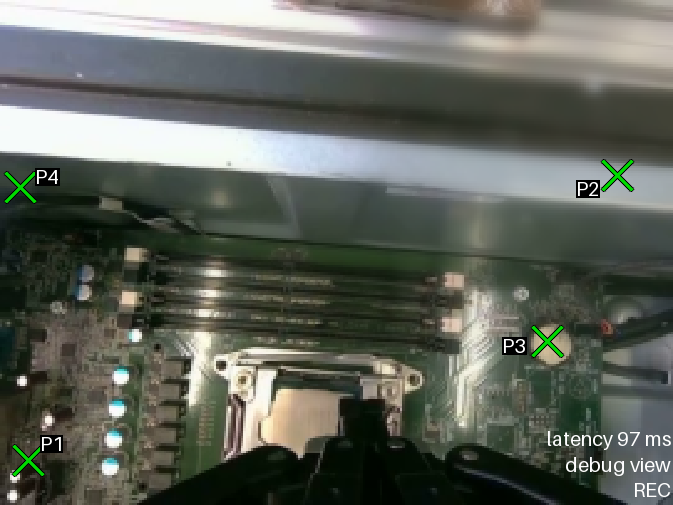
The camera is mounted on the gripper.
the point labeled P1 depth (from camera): 19.5 centimetres
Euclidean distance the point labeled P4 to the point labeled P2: 16.9 centimetres
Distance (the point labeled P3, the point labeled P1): 25.5 centimetres
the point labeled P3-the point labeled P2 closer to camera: The point labeled P2
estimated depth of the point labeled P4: 14.0 centimetres
